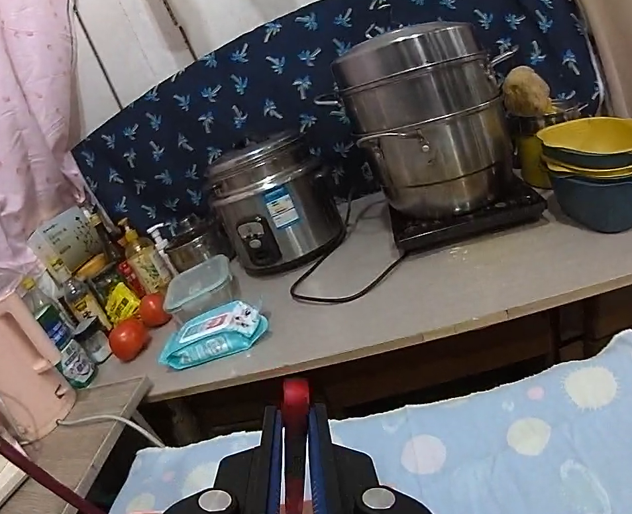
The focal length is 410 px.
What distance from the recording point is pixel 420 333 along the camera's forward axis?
50.9cm

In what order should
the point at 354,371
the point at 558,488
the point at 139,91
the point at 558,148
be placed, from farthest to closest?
the point at 139,91
the point at 354,371
the point at 558,148
the point at 558,488

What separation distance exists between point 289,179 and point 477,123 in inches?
14.35

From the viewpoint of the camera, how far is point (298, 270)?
833mm

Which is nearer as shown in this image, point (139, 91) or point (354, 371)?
point (354, 371)

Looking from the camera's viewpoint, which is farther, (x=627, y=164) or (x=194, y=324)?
(x=194, y=324)

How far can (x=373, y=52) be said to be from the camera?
0.591m

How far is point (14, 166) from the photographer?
849 mm

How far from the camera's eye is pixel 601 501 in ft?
0.761

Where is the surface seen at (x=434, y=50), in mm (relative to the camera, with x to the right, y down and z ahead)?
(185, -326, 566)

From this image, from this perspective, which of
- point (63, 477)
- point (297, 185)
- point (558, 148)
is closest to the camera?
point (63, 477)

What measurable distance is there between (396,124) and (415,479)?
1.692ft

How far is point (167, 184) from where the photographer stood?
3.671 ft

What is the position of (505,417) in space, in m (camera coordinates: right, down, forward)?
(0.194, 0.154, 0.359)

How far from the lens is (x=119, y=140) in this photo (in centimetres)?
105.4

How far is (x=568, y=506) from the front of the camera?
0.244 m

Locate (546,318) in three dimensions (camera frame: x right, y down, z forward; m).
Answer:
(0.388, 0.090, 0.609)

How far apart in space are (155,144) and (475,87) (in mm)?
835

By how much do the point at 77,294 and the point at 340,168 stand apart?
0.729 meters

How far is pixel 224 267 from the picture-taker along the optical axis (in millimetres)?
824

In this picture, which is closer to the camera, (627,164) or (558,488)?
(558,488)

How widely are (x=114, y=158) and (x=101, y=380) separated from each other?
0.666 m

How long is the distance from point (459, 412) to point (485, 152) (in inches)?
17.27
